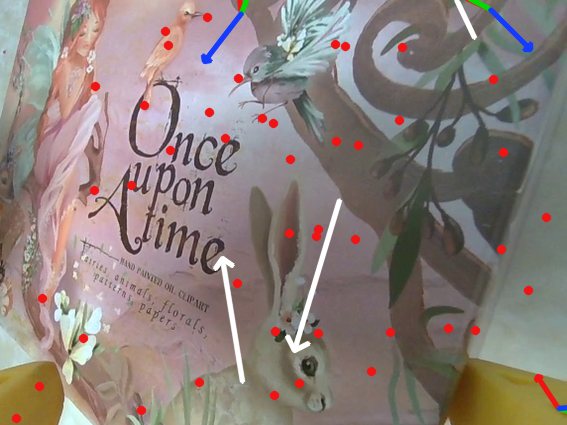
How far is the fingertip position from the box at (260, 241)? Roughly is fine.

From the fingertips, the distance to the box at (260, 241) comes to 0.03 metres.

